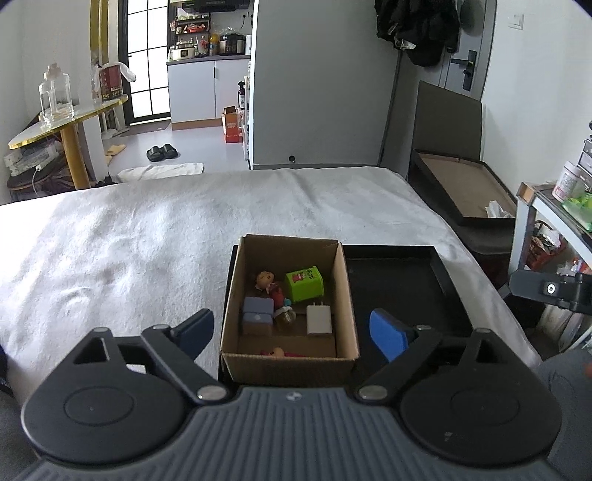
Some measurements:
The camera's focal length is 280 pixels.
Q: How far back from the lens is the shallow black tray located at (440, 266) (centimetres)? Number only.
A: 48.6
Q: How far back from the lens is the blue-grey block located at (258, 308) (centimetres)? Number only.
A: 36.8
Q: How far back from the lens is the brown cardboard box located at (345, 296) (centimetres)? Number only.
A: 34.4
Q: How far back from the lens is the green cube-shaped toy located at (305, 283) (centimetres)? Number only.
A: 39.4
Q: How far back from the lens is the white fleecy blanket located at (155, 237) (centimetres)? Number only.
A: 54.9
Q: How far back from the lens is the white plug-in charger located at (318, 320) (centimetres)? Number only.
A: 38.0
